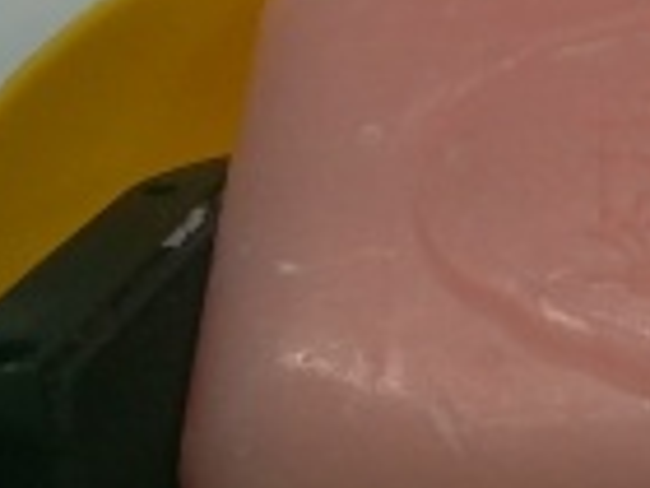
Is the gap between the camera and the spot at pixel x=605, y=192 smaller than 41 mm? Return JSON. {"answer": false}
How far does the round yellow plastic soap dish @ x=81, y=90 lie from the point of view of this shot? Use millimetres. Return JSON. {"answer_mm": 99}
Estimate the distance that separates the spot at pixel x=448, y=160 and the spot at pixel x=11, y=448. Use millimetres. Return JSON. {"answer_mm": 34}
